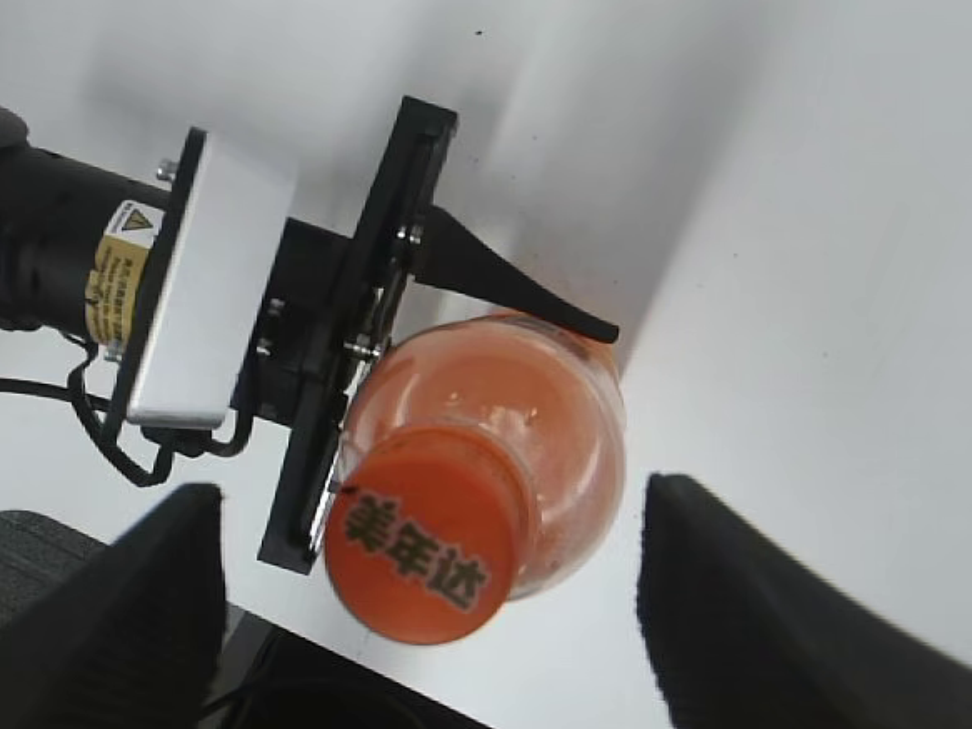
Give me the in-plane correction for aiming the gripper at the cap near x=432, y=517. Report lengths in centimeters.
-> 0.0 cm to the left, 0.7 cm up.
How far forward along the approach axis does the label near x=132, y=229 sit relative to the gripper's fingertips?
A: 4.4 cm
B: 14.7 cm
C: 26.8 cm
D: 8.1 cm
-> B: 14.7 cm
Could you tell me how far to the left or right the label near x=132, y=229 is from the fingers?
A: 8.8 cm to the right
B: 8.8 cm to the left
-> B: 8.8 cm to the left
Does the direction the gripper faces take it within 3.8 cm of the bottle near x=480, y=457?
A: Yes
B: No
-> A: Yes
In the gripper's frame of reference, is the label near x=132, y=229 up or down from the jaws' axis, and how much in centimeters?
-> 1.0 cm up.
